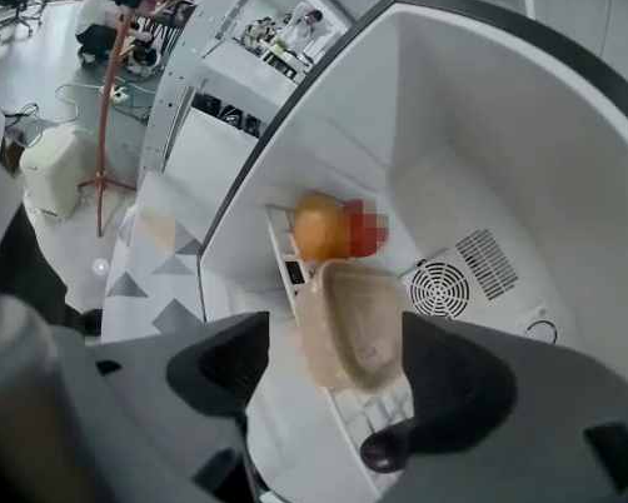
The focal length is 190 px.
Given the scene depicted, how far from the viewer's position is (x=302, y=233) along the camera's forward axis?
0.656 feet

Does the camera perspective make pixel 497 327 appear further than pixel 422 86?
Yes

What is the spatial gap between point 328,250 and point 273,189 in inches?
3.70

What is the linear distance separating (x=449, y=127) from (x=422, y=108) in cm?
5.5

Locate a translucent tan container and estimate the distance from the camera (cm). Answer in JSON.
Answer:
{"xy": [354, 324], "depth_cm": 15.2}

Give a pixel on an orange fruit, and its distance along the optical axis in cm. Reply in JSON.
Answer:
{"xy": [320, 227], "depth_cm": 19.0}

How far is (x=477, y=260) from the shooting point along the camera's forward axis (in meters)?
0.192

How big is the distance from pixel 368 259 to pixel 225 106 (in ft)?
4.371

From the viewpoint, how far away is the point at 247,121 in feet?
3.085

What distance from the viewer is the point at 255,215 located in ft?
0.777

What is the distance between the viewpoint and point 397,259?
0.877 feet

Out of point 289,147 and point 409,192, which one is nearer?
point 289,147

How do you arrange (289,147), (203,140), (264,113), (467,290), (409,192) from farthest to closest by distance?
(203,140), (264,113), (409,192), (467,290), (289,147)

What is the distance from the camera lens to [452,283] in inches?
8.24

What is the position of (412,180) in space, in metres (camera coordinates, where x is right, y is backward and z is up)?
(0.147, -0.246, 0.104)

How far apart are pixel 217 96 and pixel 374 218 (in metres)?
0.378

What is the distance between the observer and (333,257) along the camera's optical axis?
0.640 feet

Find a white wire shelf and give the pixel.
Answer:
(367, 414)

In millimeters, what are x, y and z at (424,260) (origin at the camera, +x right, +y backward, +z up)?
(155, -240, -17)

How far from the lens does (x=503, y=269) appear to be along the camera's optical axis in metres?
0.169
